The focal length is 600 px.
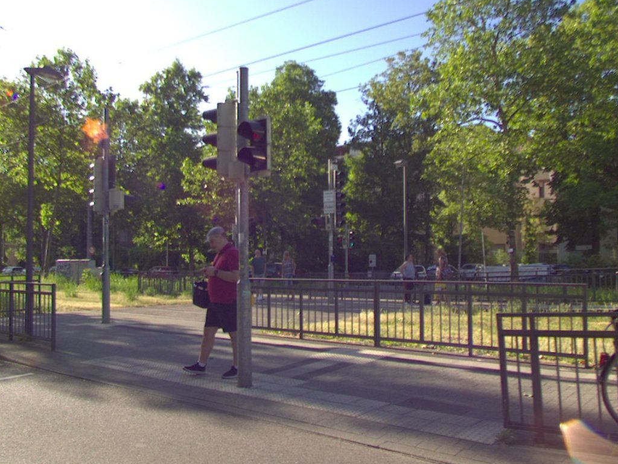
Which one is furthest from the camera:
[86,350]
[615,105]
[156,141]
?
[156,141]

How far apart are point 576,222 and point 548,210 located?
7.70 feet

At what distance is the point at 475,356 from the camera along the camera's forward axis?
8412 millimetres

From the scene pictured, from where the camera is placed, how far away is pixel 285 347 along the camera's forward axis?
9.83m

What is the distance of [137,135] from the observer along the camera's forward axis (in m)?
44.7

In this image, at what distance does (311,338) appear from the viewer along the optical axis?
33.8 ft

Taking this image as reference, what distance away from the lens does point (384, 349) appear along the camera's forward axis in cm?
896

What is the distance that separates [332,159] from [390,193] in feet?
18.4

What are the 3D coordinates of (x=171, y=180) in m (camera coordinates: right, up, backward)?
(-8.86, 3.24, -38.37)

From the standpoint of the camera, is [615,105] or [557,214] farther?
[557,214]

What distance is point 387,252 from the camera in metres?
52.7

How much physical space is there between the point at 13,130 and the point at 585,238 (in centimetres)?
4403

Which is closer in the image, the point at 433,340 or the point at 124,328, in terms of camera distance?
the point at 433,340

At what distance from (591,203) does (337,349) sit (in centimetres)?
4230

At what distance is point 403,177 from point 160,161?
99.7 feet

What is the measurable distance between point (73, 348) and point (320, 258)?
4285 centimetres

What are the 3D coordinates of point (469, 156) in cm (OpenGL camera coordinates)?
(756, 348, -2923)

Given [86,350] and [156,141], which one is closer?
[86,350]

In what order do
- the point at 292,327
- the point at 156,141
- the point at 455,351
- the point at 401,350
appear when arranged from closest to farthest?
the point at 455,351, the point at 401,350, the point at 292,327, the point at 156,141

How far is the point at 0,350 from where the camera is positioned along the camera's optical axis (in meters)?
9.68

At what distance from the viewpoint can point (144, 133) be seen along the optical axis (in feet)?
148

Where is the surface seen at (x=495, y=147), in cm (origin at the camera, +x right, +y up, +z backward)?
(799, 350, -2665)

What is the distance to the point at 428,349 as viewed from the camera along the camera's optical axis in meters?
8.43
